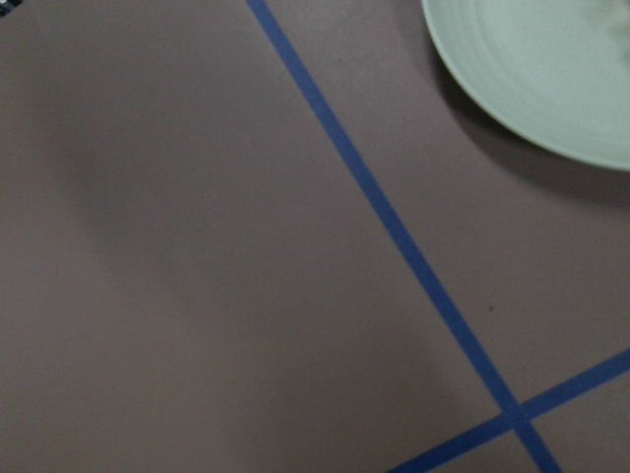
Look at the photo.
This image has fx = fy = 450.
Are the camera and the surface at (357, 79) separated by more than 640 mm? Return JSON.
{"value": false}
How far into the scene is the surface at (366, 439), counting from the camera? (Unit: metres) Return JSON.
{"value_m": 0.266}
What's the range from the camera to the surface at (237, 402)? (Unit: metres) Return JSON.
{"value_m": 0.281}
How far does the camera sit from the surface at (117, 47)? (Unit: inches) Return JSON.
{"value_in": 12.3}
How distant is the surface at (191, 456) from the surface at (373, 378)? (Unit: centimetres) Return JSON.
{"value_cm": 12.5}
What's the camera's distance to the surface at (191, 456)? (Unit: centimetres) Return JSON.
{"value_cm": 28.4}
